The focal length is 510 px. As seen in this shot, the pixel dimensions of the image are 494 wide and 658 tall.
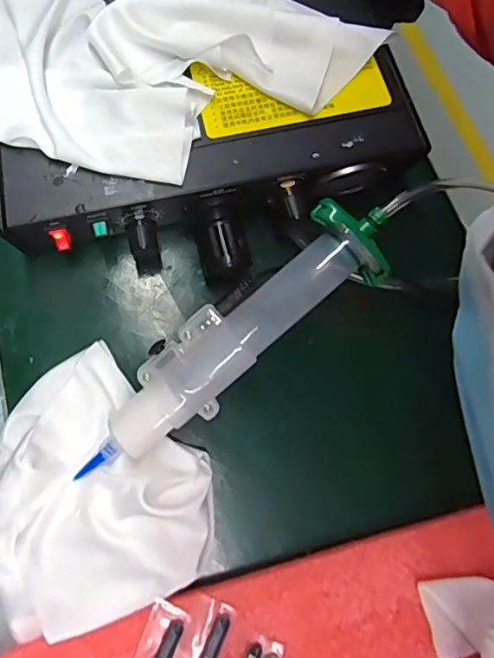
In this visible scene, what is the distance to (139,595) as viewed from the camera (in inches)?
11.25

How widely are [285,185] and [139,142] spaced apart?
0.279ft

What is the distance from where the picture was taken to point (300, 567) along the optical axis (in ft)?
1.00

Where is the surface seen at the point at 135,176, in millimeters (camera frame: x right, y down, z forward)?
(-58, -80, 253)

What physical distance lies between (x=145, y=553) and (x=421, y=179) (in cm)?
26.3

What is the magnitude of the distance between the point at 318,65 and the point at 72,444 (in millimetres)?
250

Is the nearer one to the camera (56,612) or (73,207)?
(73,207)

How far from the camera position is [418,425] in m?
0.40

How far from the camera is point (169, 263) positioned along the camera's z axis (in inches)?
12.40

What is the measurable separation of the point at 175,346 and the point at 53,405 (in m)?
0.08

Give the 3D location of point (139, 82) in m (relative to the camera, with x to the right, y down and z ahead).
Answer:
(-0.057, -0.134, 0.251)

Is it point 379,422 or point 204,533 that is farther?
point 379,422

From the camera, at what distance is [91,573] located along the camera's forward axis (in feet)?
0.93

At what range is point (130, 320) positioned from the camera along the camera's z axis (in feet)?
1.03

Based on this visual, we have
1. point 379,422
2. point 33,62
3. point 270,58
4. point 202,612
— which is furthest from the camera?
point 379,422

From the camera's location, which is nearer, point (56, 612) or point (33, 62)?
point (33, 62)

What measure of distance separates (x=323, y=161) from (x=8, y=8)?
0.675 feet

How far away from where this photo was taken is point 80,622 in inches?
11.01

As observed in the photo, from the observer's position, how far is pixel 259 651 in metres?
0.30

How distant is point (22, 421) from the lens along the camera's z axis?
289mm

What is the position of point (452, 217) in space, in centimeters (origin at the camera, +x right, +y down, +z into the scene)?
(12.6, -7.3, 33.2)

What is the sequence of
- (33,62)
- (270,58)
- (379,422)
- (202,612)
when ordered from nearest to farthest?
(33,62) < (270,58) < (202,612) < (379,422)

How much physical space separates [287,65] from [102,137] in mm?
114
